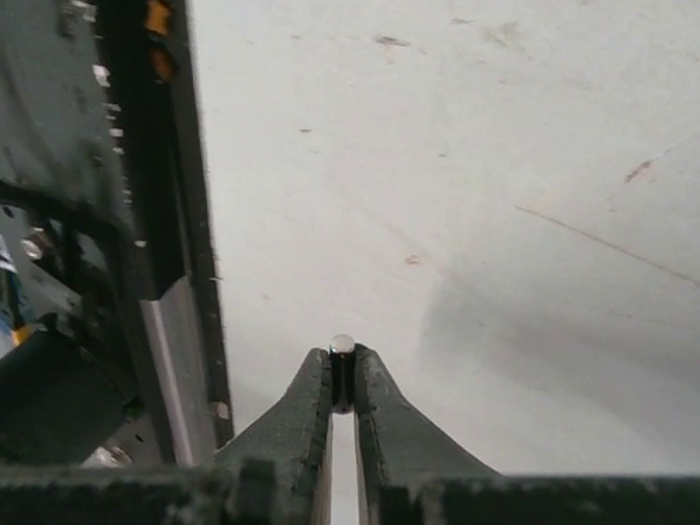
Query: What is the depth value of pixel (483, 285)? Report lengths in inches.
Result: 6.3 inches
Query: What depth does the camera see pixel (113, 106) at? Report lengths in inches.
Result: 7.5 inches
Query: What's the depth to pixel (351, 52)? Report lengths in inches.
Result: 5.5 inches
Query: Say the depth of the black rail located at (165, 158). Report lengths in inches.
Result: 8.4 inches
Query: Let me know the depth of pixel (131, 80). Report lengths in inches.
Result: 7.5 inches
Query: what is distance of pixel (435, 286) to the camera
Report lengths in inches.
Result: 6.6 inches
